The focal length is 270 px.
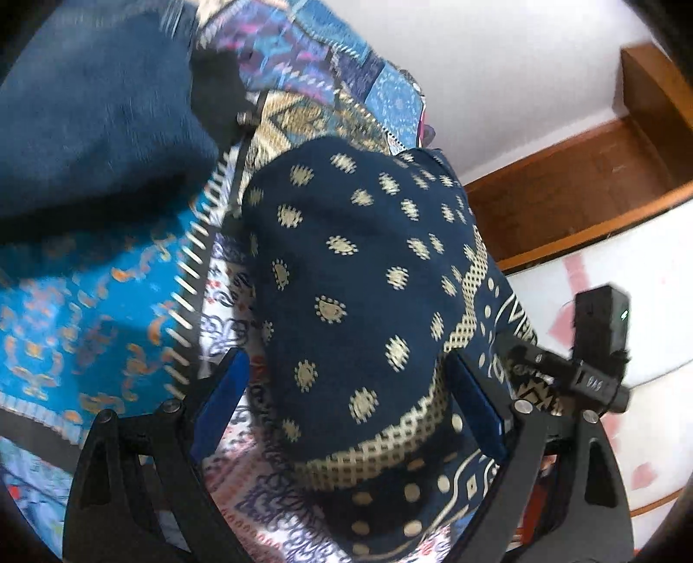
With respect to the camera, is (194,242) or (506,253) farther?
(506,253)

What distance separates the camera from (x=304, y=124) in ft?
0.645

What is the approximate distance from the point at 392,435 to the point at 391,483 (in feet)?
0.078

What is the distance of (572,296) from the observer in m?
0.900

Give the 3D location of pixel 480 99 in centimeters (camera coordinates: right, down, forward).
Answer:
(83.0, -112.8, 123.0)

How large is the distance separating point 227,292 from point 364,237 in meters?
0.085

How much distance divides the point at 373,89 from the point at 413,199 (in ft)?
1.509

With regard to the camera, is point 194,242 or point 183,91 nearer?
point 183,91

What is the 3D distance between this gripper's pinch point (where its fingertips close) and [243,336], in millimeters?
58

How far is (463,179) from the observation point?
2052 millimetres

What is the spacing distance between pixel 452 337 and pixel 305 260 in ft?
0.245

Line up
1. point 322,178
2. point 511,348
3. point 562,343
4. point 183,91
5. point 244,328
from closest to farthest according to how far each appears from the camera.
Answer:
point 183,91 < point 322,178 < point 244,328 < point 511,348 < point 562,343

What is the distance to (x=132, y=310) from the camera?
10.9 centimetres

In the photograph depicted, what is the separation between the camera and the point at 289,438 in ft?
0.318

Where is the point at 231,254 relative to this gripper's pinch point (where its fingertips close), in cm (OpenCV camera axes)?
(-7.0, -5.0, 2.1)

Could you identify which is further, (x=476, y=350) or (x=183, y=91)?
(x=476, y=350)

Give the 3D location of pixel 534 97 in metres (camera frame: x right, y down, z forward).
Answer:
(1.236, -1.207, 1.107)

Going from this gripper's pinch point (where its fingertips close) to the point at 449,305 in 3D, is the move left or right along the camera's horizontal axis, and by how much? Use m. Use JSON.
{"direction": "right", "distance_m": 0.048}

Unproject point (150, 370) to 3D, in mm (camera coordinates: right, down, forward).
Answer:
(-101, 46, 104)

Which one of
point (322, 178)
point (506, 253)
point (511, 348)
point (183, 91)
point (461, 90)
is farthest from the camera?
point (506, 253)

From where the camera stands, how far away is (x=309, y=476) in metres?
0.092

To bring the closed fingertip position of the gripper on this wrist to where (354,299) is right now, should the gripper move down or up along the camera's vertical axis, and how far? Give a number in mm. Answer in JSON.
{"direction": "up", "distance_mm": 28}

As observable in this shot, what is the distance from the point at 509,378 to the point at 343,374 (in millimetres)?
162

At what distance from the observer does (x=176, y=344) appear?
11.7cm

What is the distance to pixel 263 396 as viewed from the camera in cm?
13.1

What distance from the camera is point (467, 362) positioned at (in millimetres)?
93

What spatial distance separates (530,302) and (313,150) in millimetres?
1309
